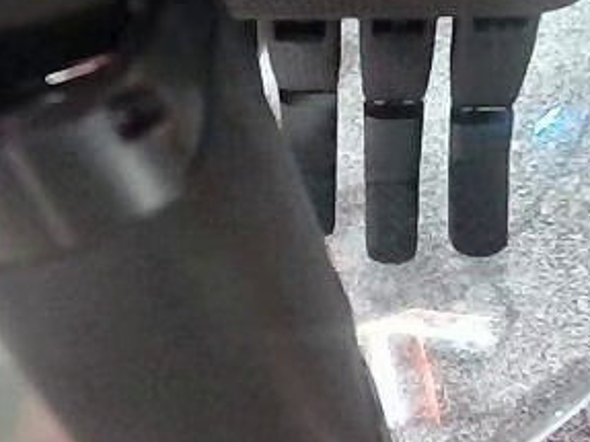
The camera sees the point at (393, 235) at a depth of 15.6 cm.
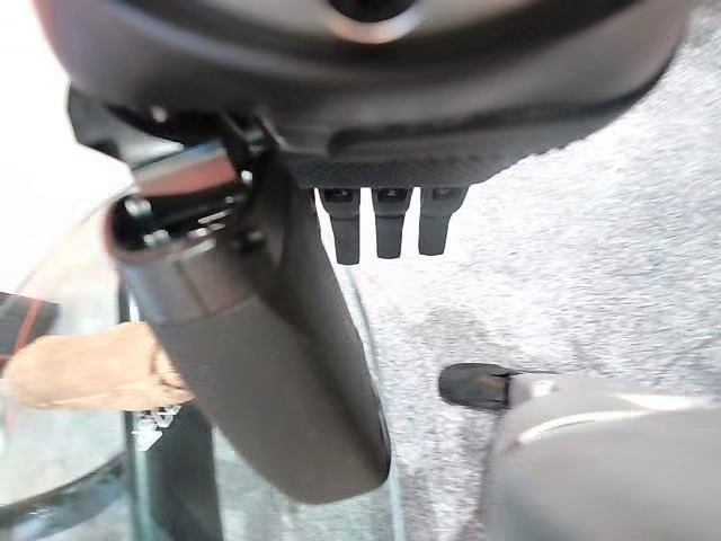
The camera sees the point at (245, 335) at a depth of 6.2 cm.
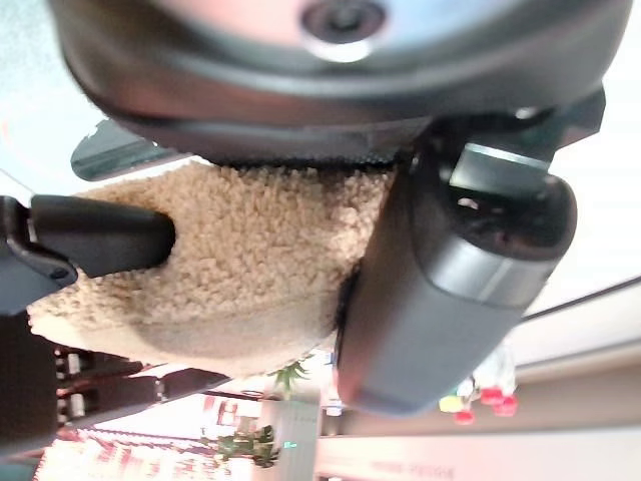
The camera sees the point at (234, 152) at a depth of 6.9 cm.
